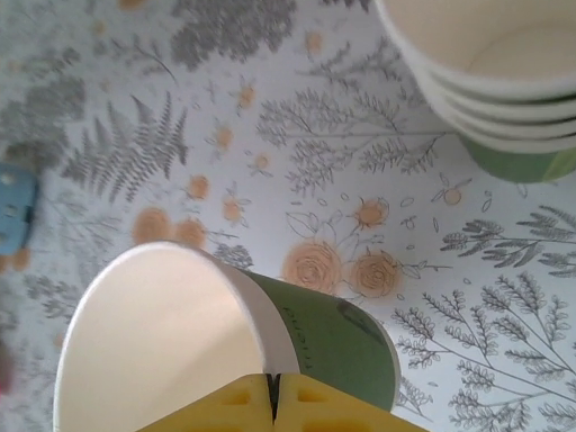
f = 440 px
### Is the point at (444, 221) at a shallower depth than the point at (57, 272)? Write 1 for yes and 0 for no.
1

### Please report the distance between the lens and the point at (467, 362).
Around 23.9 cm.

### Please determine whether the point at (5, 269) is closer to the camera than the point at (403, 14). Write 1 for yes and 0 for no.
0

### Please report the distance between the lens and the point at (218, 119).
Around 34.5 cm.

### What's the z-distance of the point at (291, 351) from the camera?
Around 10.2 cm.

